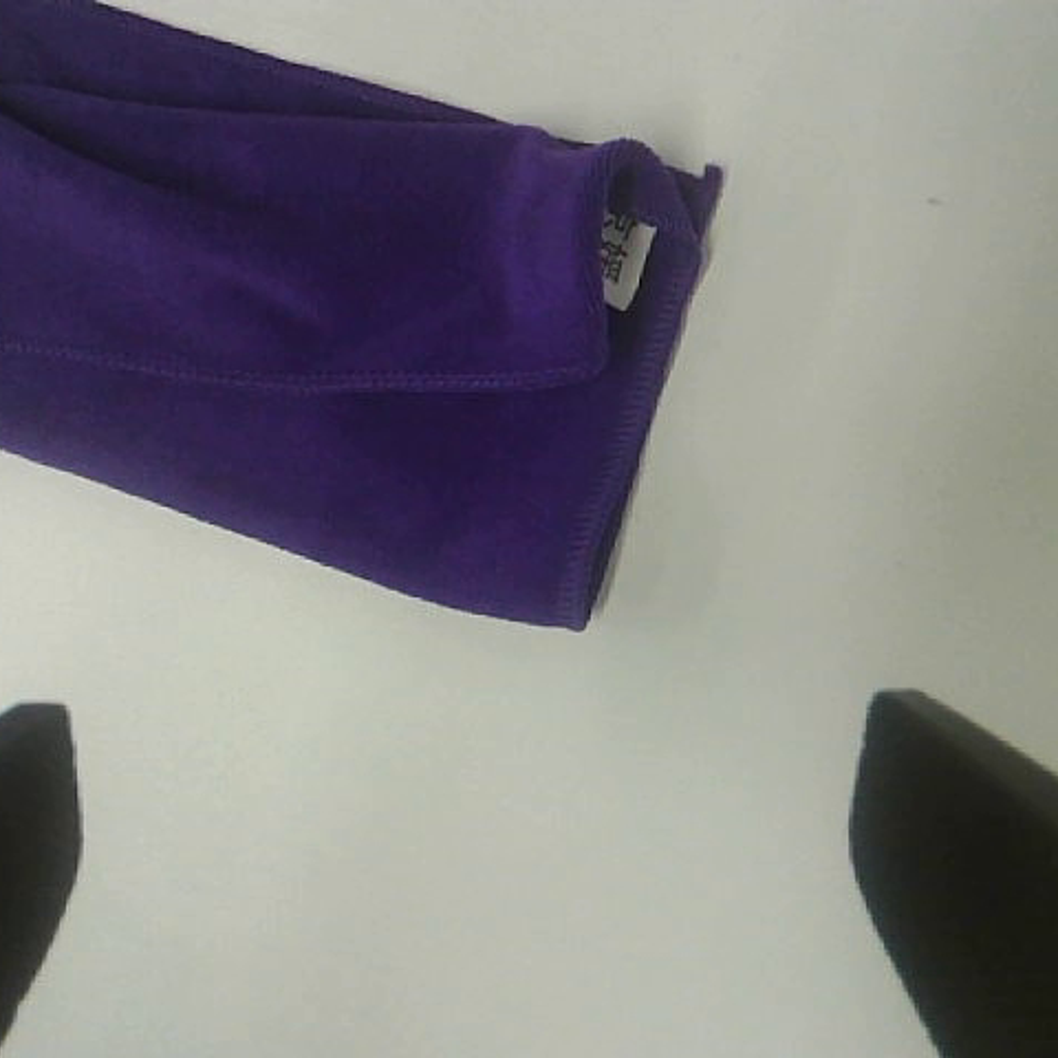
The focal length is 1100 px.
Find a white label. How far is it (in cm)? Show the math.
Location: (620, 252)
Opposite edges: (606, 302), (632, 220)
Size in pixels = sqrt((632 - 606)**2 + (302 - 220)**2) = 86 px
True size ~ 2.2 cm
Depth = focal length * true size / size in pixels = 1100 * 2.2 / 86 = 28.1 cm
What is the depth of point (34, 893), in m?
0.109
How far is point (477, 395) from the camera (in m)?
0.294
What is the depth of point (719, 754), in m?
0.294
